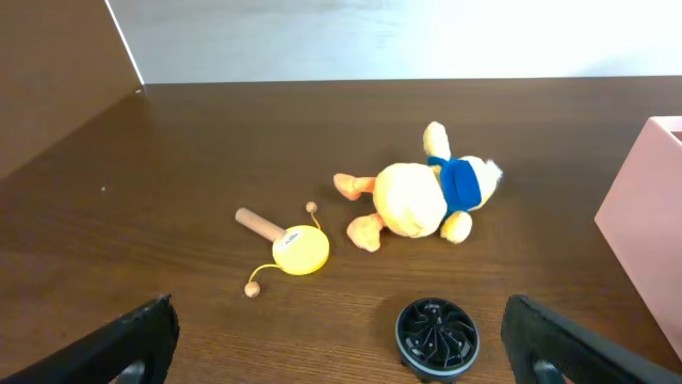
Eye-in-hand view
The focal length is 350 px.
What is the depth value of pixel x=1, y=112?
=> It's about 46.2 cm away.
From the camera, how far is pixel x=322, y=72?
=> Depth: 61.6 cm.
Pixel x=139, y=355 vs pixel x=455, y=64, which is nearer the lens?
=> The closer one is pixel x=139, y=355.
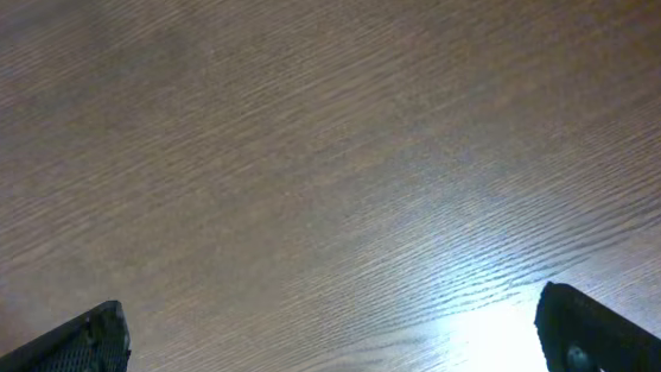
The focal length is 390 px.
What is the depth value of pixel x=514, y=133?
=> It's about 27.4 cm away.
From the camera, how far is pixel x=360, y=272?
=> Depth: 27.4 cm.
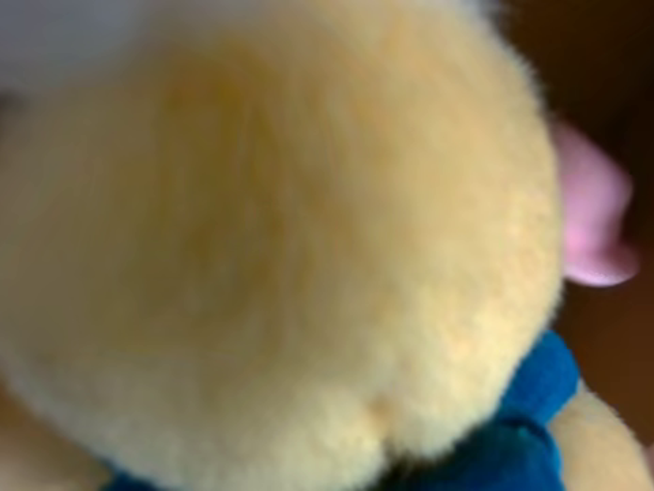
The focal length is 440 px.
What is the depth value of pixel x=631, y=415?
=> It's about 13.5 cm away.
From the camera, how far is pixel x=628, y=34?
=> Depth: 14.0 cm.
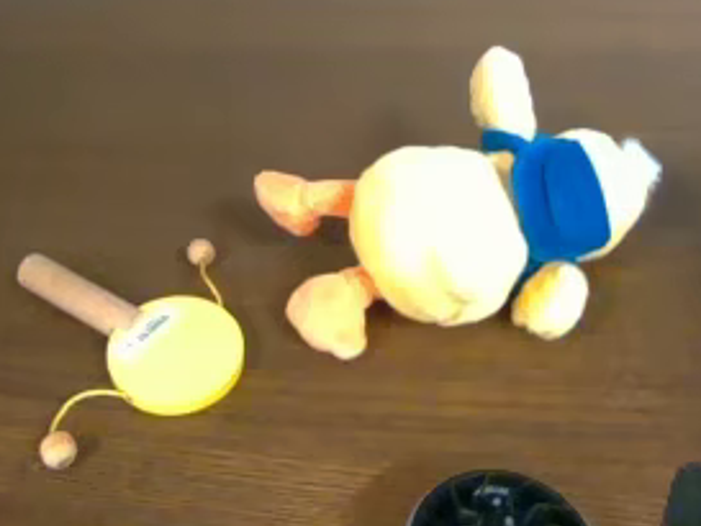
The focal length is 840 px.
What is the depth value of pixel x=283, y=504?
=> It's about 26.8 cm away.
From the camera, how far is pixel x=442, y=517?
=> Depth: 24.1 cm.
